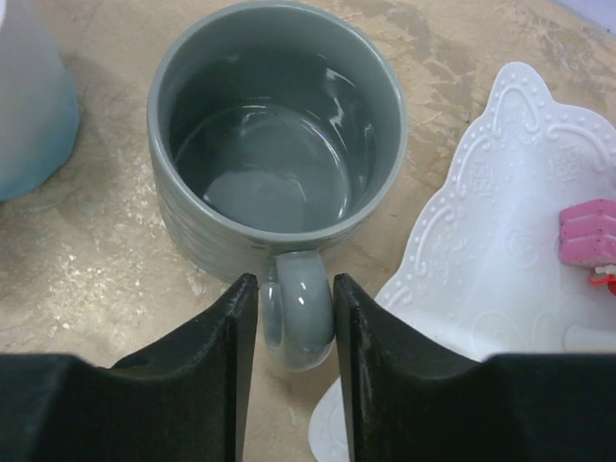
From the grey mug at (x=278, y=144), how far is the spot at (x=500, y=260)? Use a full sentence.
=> A string stretched from the grey mug at (x=278, y=144) to the spot at (x=500, y=260) would measure 14.1cm.
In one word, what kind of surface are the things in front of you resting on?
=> Tabletop
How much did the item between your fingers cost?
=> Can't tell from the photo.
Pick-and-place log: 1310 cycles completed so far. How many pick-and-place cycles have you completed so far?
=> I have completed 1310 cycles so far.
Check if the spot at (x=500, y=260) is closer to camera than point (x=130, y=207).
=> No.
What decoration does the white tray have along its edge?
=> It has a raised, lace-like scalloped pattern along its edge.
